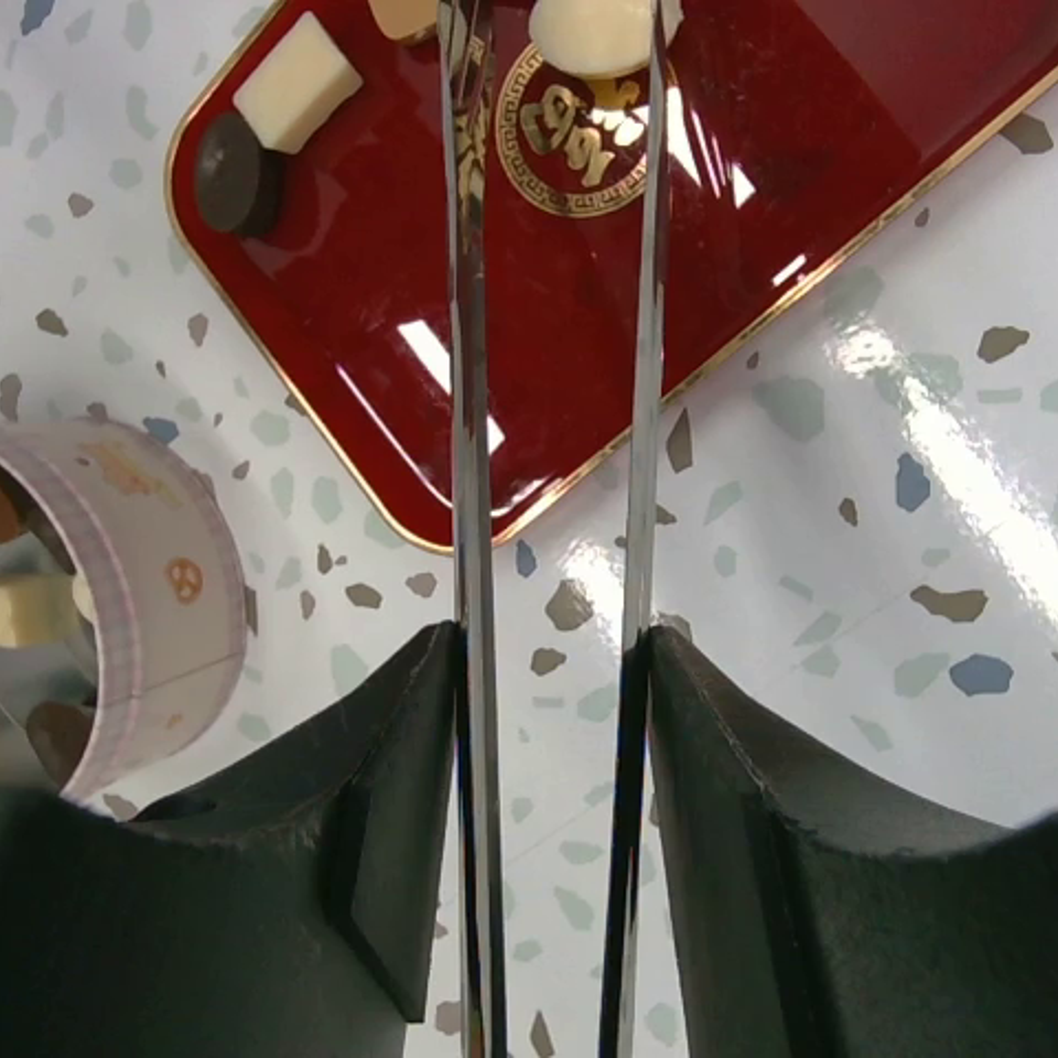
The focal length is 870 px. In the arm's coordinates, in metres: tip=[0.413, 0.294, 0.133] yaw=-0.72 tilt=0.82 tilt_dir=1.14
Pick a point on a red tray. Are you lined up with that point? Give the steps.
Red tray: at (823, 111)
Spot straight below the gripper: (670, 565)
Error right in the picture ≈ 0.042 m
Error up in the picture ≈ 0.126 m
Picture right, in the arm's axes = (cos(yaw), sin(yaw)) = (cos(-0.72), sin(-0.72)) = (0.752, -0.659)
Picture up, in the arm's axes = (-sin(yaw), cos(yaw)) = (0.659, 0.752)
Move = error right × picture right + error up × picture up = 0.042 × (0.752, -0.659) + 0.126 × (0.659, 0.752) = (0.115, 0.067) m
Goal = tip + move = (0.413, 0.294) + (0.115, 0.067) = (0.528, 0.361) m
Length of the move = √(0.115² + 0.067²) = 0.133 m
Lined up (within 0.02 m)? 0.133 ≥ 0.02, so no
